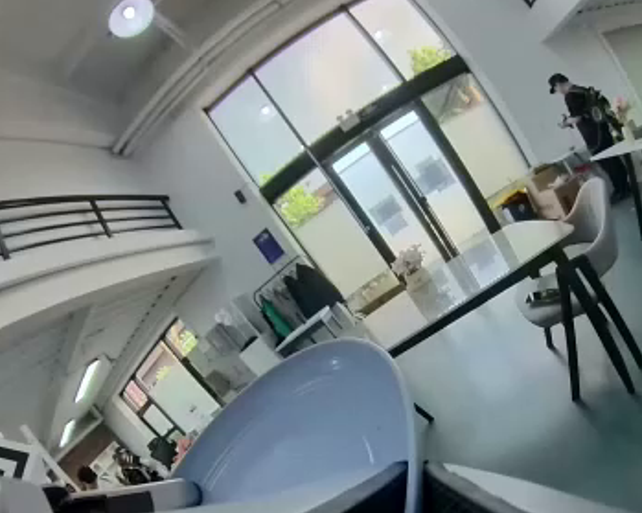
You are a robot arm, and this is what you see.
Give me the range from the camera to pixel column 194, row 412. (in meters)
roughly 4.94 meters

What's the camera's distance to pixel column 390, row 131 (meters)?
roughly 3.89 meters

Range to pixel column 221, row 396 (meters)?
roughly 4.08 meters

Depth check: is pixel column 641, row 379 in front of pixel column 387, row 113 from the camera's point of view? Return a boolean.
true

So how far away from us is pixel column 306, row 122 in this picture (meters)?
roughly 4.14 meters

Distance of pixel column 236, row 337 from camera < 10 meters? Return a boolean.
true

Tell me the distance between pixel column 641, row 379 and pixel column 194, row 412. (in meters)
roughly 6.30 meters

